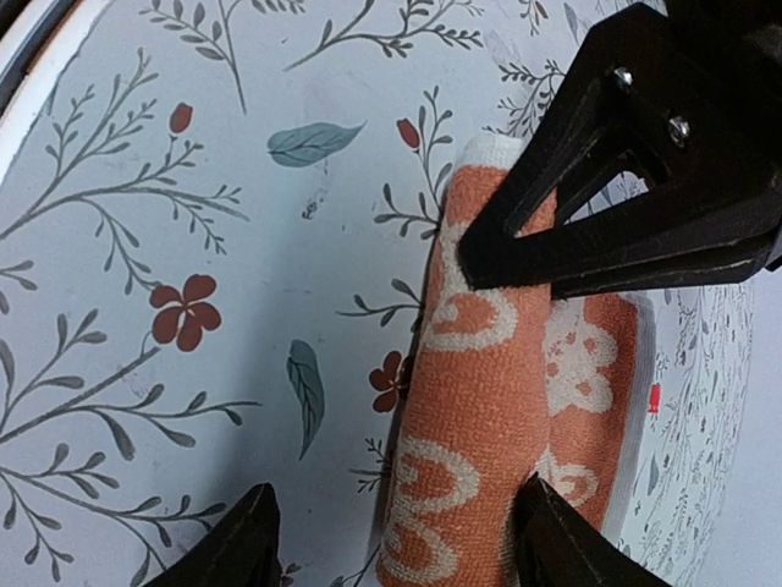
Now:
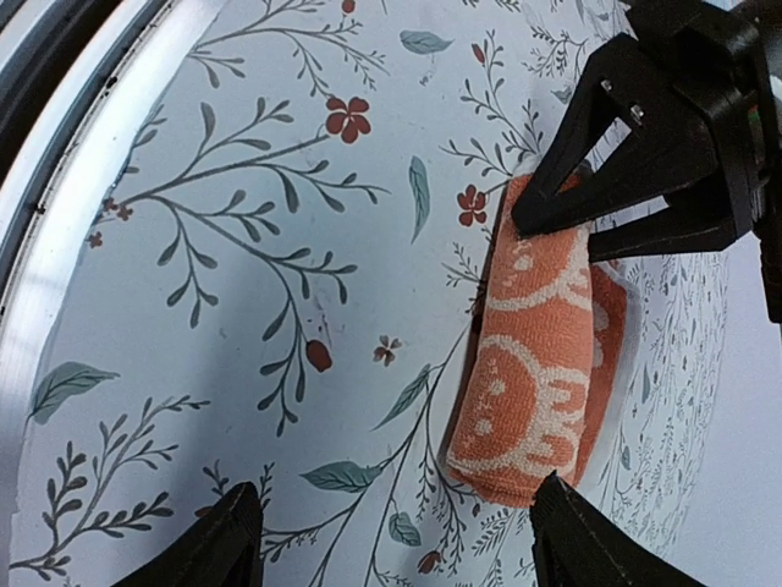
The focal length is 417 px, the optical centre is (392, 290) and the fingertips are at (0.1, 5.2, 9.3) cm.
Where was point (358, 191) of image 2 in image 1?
[212, 414]
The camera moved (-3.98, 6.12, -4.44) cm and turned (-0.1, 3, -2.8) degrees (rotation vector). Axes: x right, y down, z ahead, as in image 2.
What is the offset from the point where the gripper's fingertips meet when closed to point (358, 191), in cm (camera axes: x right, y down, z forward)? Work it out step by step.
Match in image 1: (212, 414)
Lens distortion: significant, but it mostly cancels in the depth
Without the rotation = (212, 414) rotated by (0.1, -3, 2.8) degrees = (180, 407)
Parallax in y = 407 - 191 = 216 px
Pixels from centre = 407 - 290 = 117 px
Depth = (focal length · move down - pixels from centre · move ahead) / parallax = (417 · 6.12 - 117 · (-4.44)) / 216 = (2552.04 - (-519.48)) / 216 = 3071.52 / 216 = 14.2 cm
Right of the camera = (x - centre x) · depth / focal length = (358 - 392) · 14.2 / 417 = -1.2 cm
Down from the camera = (y - centre y) · depth / focal length = (191 - 290) · 14.2 / 417 = -3.4 cm
From the fingertips = (right, down, depth) - fingertips = (-1.2, -3.4, 14.2) - (0.1, 5.2, 9.3) = (-1.3, -8.6, 4.9) cm
Between the fingers? no
